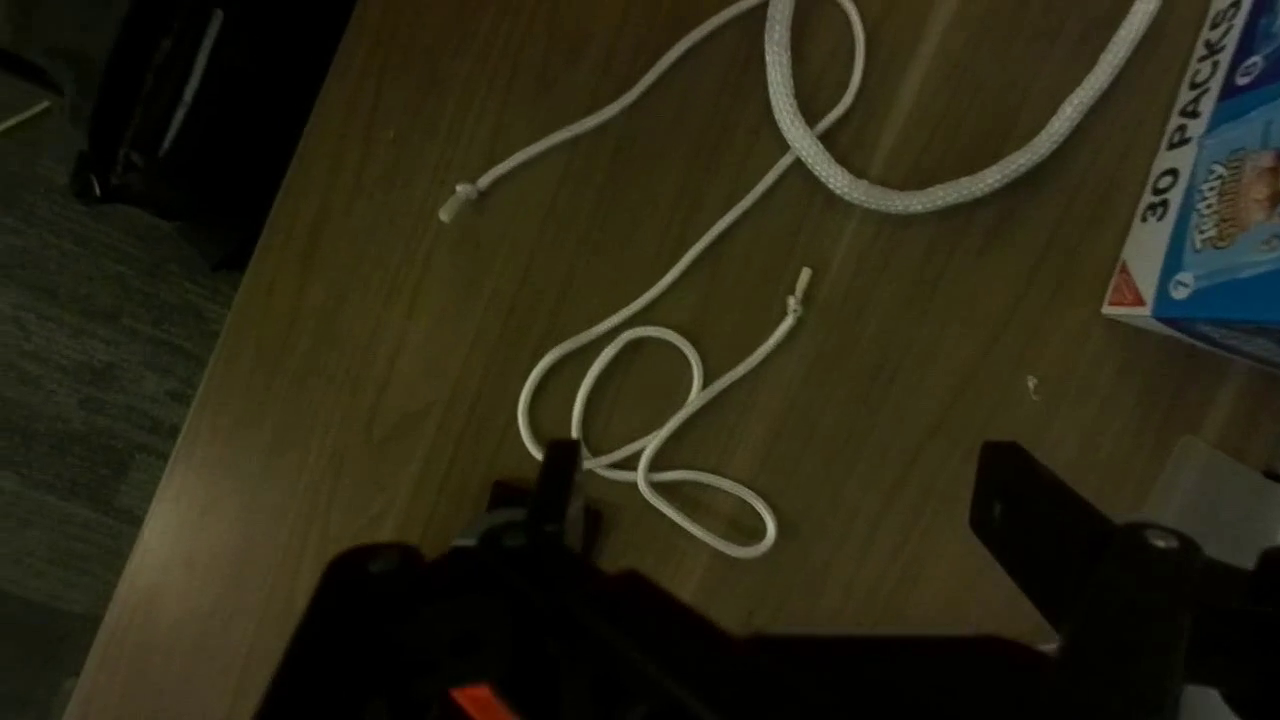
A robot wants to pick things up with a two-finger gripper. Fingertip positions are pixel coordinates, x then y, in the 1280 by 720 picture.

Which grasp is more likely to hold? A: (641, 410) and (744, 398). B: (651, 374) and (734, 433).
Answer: B

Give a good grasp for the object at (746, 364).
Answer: [[667, 383], [706, 434]]

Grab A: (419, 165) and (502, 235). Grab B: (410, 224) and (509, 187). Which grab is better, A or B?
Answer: A

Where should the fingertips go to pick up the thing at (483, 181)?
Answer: [[428, 163], [494, 236]]

